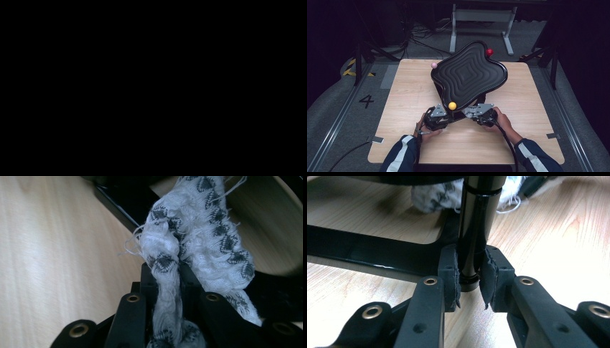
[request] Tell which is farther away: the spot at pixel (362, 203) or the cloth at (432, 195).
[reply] the spot at pixel (362, 203)
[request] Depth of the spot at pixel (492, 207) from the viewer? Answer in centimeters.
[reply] 6.7 cm
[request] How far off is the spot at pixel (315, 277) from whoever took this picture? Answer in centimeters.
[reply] 12.0 cm
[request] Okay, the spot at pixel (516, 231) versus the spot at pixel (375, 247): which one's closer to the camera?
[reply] the spot at pixel (375, 247)
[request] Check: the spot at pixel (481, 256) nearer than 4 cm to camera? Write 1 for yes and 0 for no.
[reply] 0
